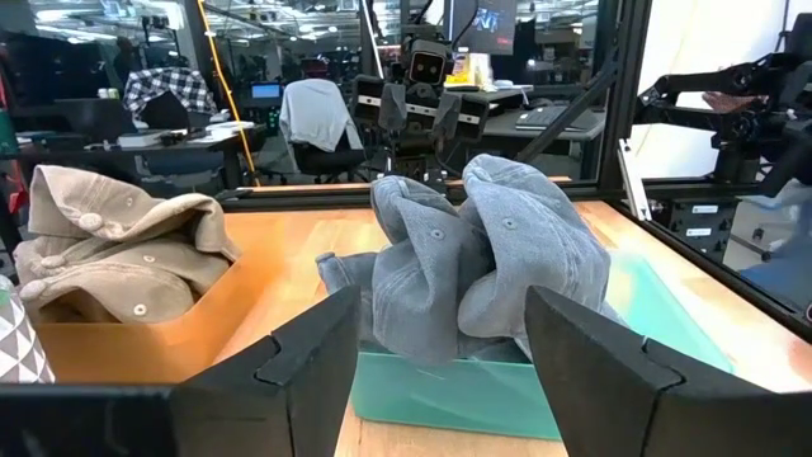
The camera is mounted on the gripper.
Estimate the left/right move needed to align the gripper with the cloth located at (x=131, y=253). Reply in plain English. To line the gripper up with the cloth located at (x=131, y=253), it needs to move 24.2cm left.
How far ahead of the fingertips, in the direction they point, is the cloth located at (x=131, y=253)? Reply in plain English. Moving straight along its axis, the tool tip reaches the level of the cloth located at (x=131, y=253) after 21.4cm.
